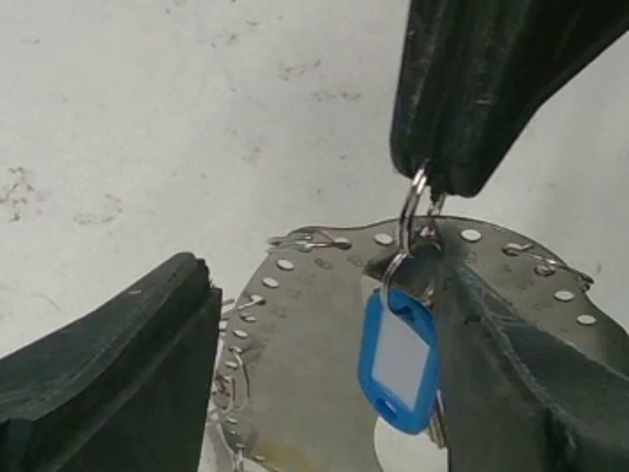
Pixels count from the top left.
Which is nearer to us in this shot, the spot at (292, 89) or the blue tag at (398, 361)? blue tag at (398, 361)
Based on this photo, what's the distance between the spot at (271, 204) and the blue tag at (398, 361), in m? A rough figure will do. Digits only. 0.25
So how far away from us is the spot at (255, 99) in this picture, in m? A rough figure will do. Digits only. 0.46
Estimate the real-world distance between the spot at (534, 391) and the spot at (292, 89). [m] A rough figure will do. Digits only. 0.40
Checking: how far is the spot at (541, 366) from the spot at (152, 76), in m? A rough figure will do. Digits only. 0.42
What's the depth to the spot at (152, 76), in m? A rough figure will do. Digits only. 0.47
